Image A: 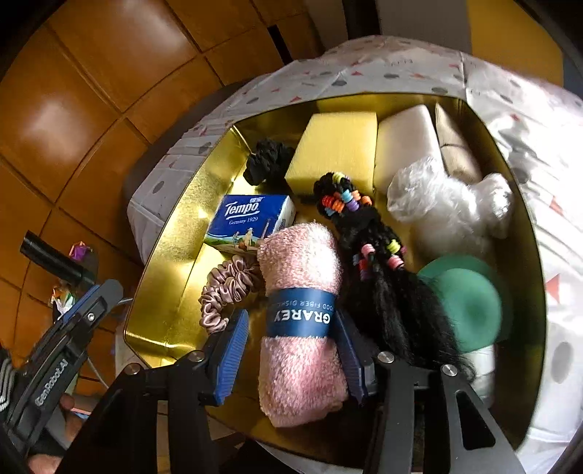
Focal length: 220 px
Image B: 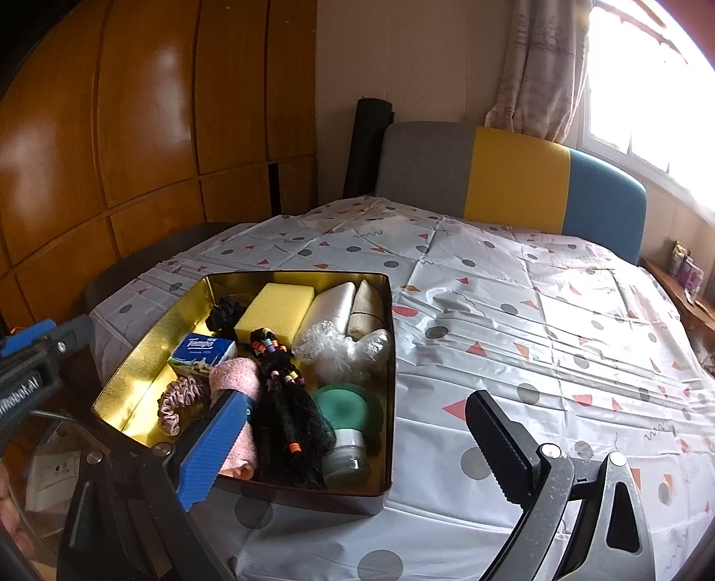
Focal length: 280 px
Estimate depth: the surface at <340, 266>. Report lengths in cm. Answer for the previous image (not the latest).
That's 12.8 centimeters.
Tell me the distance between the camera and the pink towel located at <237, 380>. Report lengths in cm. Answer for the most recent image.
The depth is 21.8 centimeters.
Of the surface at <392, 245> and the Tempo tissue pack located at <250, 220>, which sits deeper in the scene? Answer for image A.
The Tempo tissue pack located at <250, 220> is more distant.
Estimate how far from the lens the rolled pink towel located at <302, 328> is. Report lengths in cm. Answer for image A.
10.6 centimeters or so.
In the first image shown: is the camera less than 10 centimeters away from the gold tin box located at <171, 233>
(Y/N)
N
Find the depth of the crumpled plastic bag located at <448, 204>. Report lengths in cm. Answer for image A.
Looks like 10.3 centimeters.
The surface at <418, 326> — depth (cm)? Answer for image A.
8.3 centimeters from the camera.
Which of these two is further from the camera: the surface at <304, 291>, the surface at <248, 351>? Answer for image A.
My answer is the surface at <248, 351>.
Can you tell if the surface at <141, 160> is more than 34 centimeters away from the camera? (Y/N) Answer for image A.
Y
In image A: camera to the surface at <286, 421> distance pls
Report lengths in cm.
Estimated at 8.9 centimeters.
